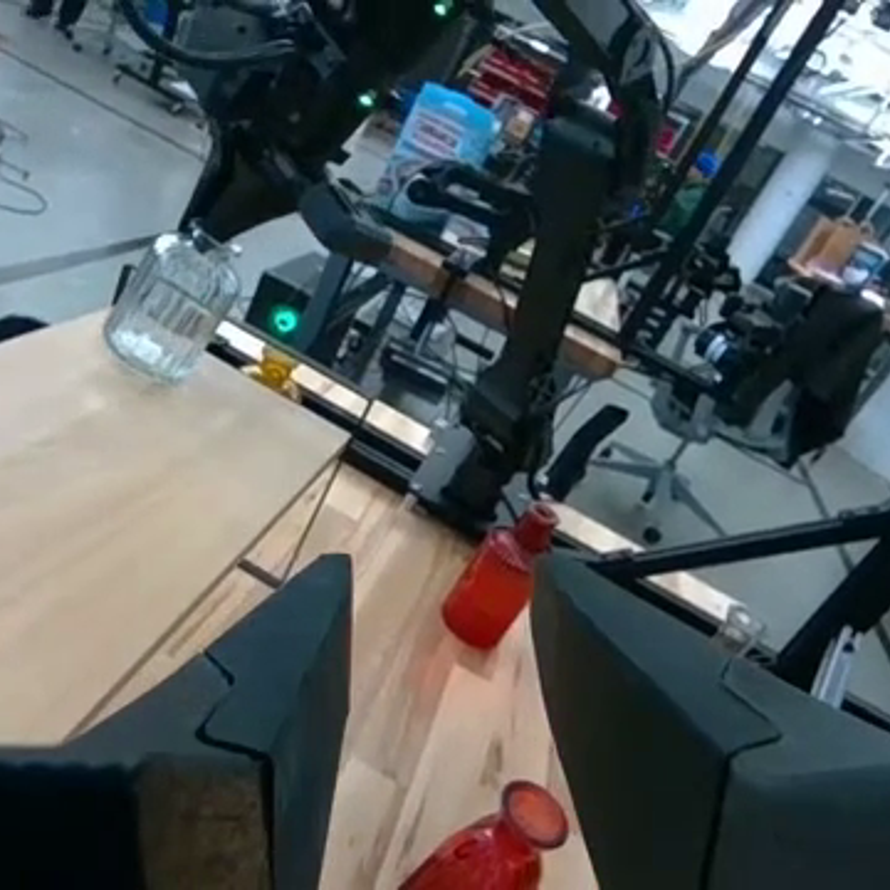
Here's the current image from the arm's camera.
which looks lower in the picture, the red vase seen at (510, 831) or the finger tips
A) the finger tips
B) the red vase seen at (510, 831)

B) the red vase seen at (510, 831)

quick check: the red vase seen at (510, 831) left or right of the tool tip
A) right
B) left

A) right

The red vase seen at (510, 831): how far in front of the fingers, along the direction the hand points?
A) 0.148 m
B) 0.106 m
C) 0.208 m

C) 0.208 m

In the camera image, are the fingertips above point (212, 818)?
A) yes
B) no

A) yes

